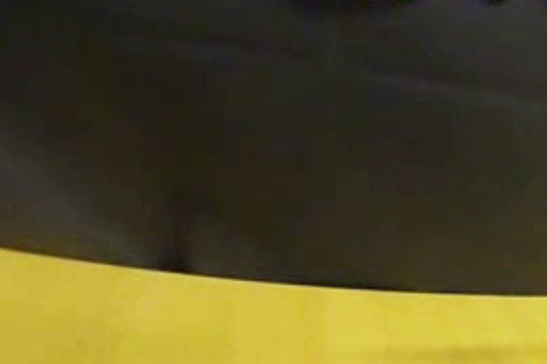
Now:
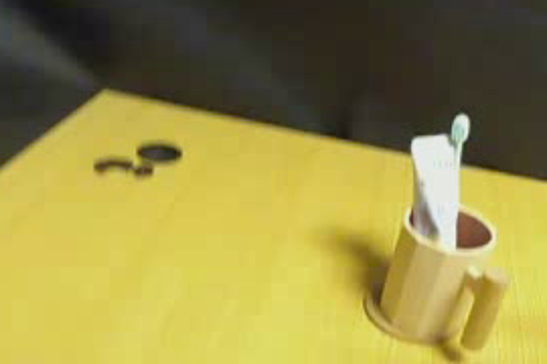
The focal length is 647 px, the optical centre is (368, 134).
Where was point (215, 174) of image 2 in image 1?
[6, 328]
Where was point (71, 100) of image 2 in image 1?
out of view
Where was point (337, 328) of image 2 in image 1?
out of view
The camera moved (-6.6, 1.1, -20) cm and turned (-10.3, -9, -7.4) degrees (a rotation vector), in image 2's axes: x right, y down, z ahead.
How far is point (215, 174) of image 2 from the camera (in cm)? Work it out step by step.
In image 1: (6, 328)
Lens distortion: too large to triangulate
Depth by eye ≈ 69.6 cm
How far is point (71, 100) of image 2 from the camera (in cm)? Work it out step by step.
In image 1: out of view, so can't triangulate
Depth by eye ≈ 77.5 cm
